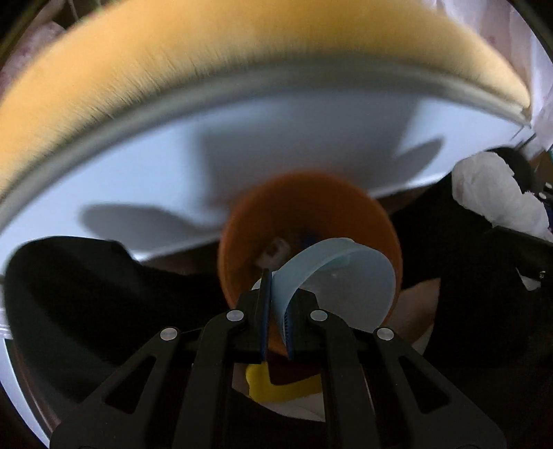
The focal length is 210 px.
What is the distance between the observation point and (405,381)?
4.1 cm

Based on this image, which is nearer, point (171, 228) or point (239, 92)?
point (239, 92)

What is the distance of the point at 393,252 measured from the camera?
10.03 inches

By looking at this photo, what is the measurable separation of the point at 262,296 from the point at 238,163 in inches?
6.84

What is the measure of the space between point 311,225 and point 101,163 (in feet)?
1.165

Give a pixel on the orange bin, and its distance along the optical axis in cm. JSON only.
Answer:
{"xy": [311, 221], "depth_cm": 39.6}

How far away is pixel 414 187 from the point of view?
1.661 feet

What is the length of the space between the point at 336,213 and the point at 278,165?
0.130m

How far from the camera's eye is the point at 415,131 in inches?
9.78

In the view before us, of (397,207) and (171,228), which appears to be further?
(397,207)

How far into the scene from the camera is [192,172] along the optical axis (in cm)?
21.5

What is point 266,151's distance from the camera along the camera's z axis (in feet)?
0.734

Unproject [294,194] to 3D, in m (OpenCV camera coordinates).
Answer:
(0.026, -0.046, 0.316)

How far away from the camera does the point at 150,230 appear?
30.0cm

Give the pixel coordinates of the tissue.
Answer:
(498,193)

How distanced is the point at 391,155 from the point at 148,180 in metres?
0.354

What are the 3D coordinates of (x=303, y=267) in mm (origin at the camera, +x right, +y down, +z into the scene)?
(12, 20, 100)

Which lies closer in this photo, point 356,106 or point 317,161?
point 356,106

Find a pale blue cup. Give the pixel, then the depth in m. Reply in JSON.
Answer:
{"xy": [339, 280], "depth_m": 0.145}

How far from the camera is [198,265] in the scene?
43.8 centimetres
